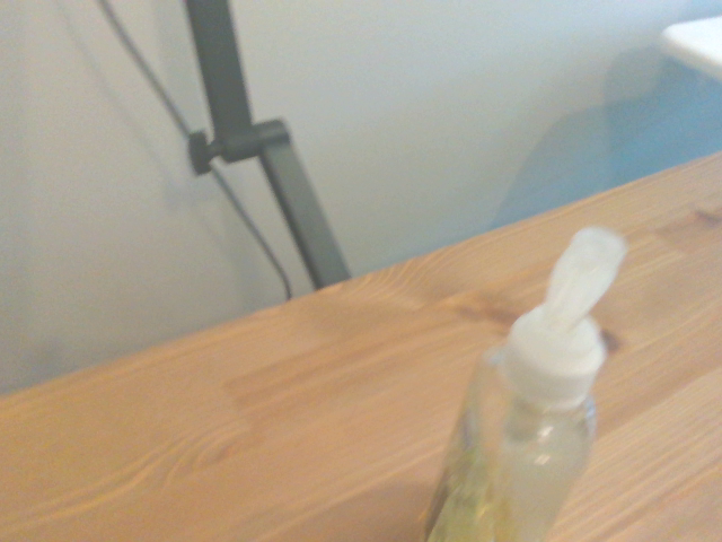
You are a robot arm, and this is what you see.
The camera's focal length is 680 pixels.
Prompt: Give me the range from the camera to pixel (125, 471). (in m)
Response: It's about 0.316 metres away.

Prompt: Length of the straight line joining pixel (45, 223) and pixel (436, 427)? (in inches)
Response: 18.2 inches

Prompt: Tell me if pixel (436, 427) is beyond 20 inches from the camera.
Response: nope

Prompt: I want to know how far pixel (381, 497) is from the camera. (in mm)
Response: It's roughly 321 millimetres from the lens.

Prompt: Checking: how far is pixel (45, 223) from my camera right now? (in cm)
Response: Somewhere near 64.6 centimetres.

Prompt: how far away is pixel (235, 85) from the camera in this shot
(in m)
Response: The camera is 0.488 metres from pixel (235, 85).

